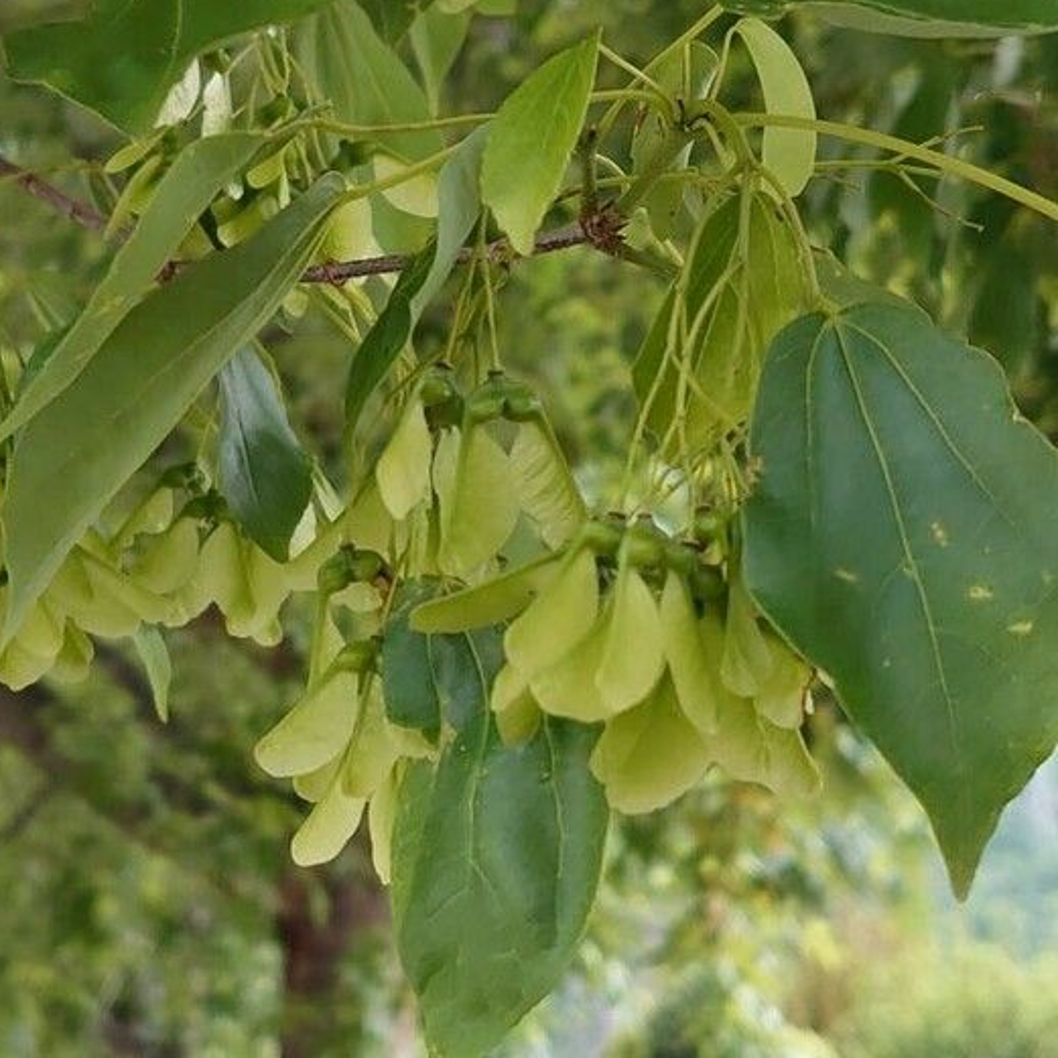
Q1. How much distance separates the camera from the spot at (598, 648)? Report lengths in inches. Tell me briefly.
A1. 12.1 inches, roughly.

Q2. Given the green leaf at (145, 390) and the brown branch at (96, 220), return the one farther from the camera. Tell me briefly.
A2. The brown branch.

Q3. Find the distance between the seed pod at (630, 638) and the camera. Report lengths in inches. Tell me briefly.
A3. Around 12.1 inches.

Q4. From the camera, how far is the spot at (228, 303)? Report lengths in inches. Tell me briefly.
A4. 13.6 inches from the camera.

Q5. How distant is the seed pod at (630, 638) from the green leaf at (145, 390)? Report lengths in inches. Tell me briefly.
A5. 2.8 inches or so.

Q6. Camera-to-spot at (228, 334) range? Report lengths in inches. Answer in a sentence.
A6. I'd say 13.5 inches.

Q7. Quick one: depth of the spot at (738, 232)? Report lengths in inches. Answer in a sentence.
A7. The spot at (738, 232) sits about 13.6 inches away.

